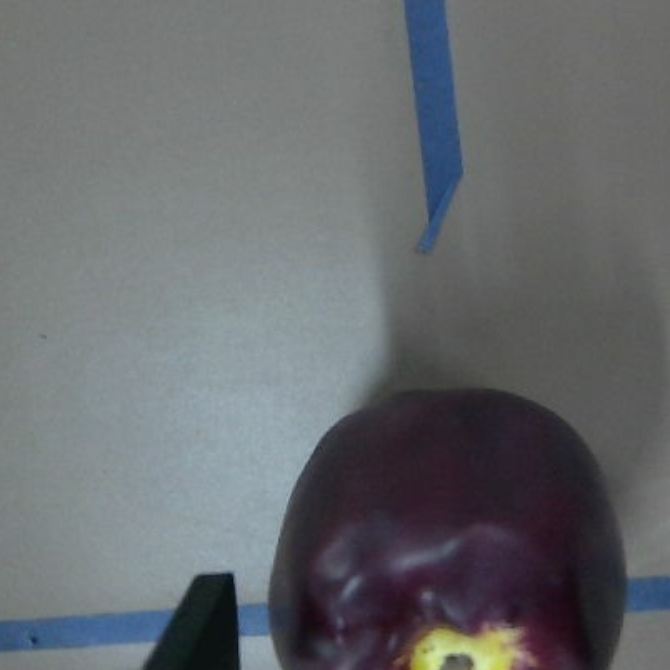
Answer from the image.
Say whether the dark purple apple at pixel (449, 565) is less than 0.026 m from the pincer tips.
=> yes
